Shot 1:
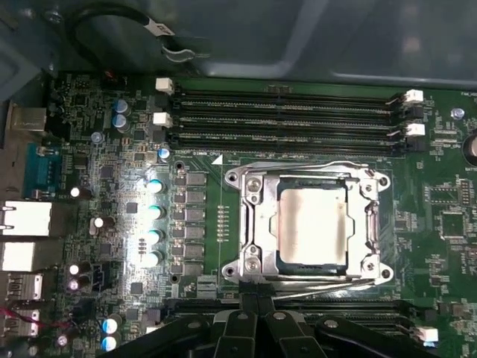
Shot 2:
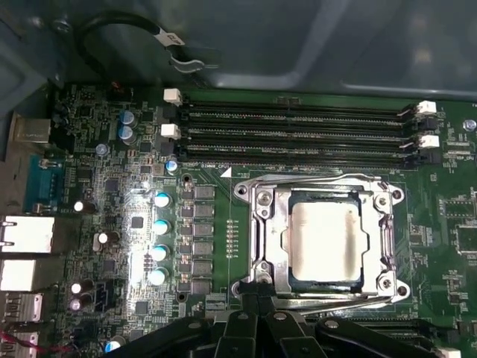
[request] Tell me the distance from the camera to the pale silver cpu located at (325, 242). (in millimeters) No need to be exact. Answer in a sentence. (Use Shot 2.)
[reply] Its depth is about 166 mm.
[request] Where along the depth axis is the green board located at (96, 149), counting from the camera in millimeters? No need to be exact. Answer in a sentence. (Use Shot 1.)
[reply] The camera is 180 mm from the green board located at (96, 149).
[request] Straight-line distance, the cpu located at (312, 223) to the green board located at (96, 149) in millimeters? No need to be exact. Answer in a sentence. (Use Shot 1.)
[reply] My estimate is 138 mm.
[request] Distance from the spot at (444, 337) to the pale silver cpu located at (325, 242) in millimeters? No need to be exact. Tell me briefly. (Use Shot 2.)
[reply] Somewhere around 77 mm.
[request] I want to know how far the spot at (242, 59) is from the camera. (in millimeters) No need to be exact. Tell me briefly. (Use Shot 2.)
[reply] About 162 mm.
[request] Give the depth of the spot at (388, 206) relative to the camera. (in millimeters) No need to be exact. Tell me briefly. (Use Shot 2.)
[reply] Maybe 175 mm.
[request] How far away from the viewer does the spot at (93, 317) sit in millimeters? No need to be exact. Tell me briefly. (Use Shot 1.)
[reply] About 168 mm from the camera.
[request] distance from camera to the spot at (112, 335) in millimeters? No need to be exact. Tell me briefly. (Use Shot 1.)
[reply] Estimated at 163 mm.
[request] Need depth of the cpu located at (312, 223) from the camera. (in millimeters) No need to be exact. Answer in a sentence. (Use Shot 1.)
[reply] Its depth is about 173 mm.
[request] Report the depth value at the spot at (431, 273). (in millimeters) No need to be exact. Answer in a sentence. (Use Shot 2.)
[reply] Its depth is about 175 mm.
